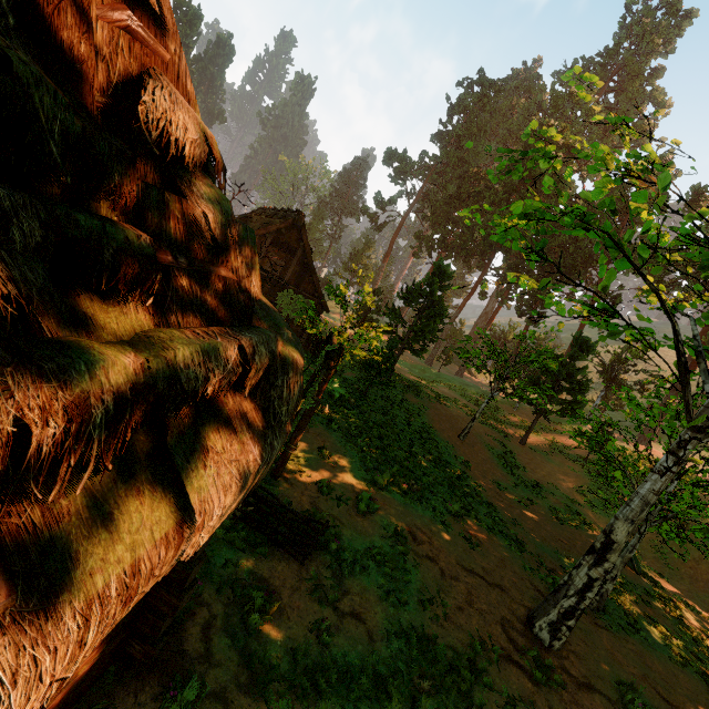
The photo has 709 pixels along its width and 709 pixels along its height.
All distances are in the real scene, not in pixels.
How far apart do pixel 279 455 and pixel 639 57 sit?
76.6 metres

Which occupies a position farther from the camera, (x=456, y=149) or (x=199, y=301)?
(x=456, y=149)

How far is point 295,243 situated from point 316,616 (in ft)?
66.8

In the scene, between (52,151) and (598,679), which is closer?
(52,151)

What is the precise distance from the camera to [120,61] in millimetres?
2162

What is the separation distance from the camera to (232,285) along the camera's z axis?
2.98 metres

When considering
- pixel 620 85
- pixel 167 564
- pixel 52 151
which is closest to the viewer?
pixel 52 151

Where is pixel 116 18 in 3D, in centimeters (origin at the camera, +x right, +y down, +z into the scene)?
(-142, -200, 211)

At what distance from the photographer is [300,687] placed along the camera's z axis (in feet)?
17.4

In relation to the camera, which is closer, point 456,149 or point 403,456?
point 403,456

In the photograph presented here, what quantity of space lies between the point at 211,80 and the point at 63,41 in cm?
9394

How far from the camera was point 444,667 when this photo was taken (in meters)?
6.70

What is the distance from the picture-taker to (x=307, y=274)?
23.8 m

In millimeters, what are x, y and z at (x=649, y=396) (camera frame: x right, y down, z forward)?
(7847, 1104, 9422)

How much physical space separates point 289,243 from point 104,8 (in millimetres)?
21244

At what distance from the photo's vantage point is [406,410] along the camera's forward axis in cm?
2009

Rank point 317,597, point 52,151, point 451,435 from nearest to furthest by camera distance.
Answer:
point 52,151
point 317,597
point 451,435

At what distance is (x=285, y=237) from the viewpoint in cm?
2233

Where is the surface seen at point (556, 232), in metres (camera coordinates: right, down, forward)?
(4.68, -2.84, 8.21)

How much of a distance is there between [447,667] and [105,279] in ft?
28.3

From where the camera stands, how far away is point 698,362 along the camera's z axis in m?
8.36

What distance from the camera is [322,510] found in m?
9.03

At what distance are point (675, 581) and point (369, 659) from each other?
2018 centimetres
